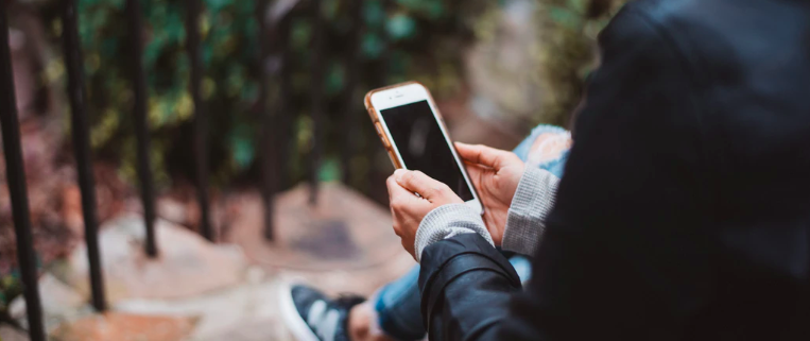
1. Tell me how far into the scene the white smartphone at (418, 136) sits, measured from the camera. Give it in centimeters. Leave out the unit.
101.0
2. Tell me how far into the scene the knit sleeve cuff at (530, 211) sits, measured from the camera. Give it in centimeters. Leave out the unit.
94.7
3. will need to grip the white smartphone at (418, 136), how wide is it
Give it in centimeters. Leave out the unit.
6.1
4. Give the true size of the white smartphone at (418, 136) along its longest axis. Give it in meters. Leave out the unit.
0.151
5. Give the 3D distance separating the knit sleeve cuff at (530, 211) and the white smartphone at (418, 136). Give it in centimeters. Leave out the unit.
13.5
